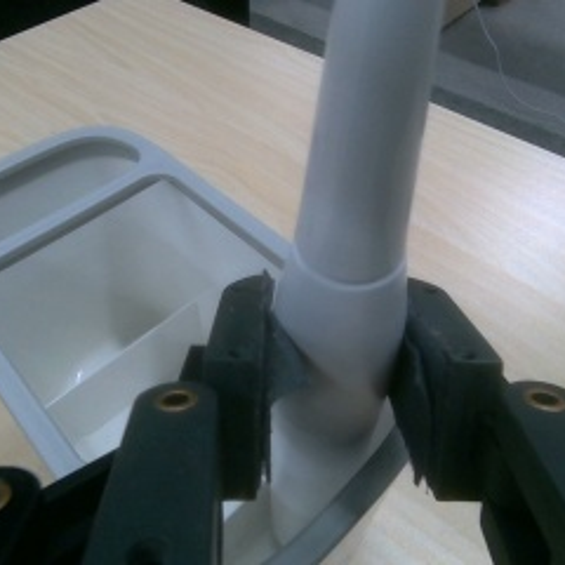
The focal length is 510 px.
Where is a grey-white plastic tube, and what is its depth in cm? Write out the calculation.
Pixel: (340, 307)
Opposite edges: (288, 261), (405, 276)
Apparent span = sqrt((405 - 288)^2 + (276 - 261)^2) = 118 px
True span ≈ 1.9 cm
Distance = focal length * true span / apparent span = 510 * 1.9 / 118 = 8.2 cm
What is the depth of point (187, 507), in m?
0.05
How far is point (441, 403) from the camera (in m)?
0.08
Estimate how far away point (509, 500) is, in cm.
6.9
